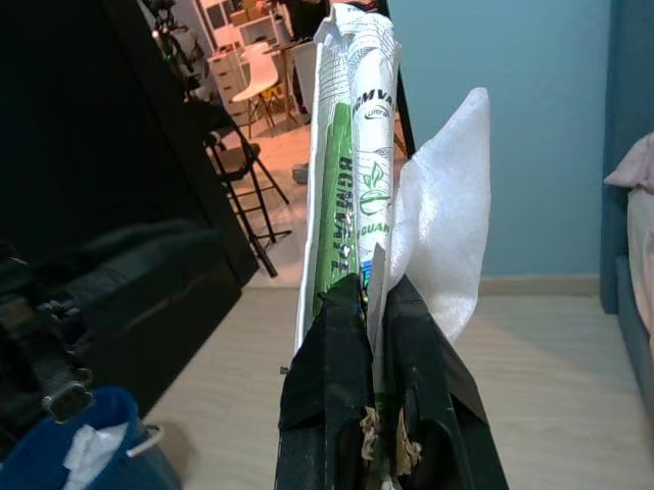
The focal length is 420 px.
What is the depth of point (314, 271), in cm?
12.1
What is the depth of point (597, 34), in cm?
82.4
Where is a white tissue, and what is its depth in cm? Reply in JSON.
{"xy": [441, 209], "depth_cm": 10.2}
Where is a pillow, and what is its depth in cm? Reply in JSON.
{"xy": [635, 173], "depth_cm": 75.9}
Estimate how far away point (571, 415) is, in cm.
84.3
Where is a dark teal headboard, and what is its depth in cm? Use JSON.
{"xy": [629, 92], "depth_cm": 78.9}
